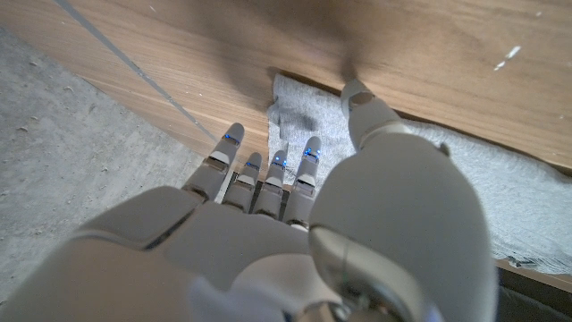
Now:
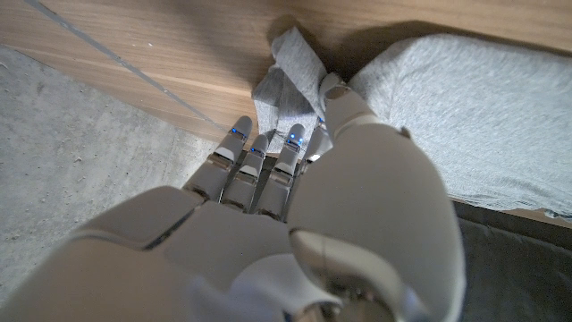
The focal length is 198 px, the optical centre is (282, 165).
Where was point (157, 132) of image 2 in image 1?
[174, 153]
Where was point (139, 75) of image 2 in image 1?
[178, 109]
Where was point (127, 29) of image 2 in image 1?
[186, 82]
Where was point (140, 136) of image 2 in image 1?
[159, 154]
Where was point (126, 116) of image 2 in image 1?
[151, 136]
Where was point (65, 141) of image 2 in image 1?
[99, 153]
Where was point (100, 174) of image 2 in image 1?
[119, 185]
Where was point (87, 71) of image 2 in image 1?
[134, 99]
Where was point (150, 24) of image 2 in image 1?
[205, 83]
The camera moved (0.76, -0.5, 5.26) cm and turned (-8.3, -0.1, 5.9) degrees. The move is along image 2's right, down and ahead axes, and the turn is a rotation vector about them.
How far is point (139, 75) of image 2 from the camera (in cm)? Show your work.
Match in image 1: (178, 109)
Lens distortion: small, but non-square pixels can throw off triangulation
Estimated depth ≈ 26.5 cm
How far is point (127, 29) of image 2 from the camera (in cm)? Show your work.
Match in image 1: (186, 82)
Lens distortion: small, but non-square pixels can throw off triangulation
Estimated depth ≈ 16.6 cm
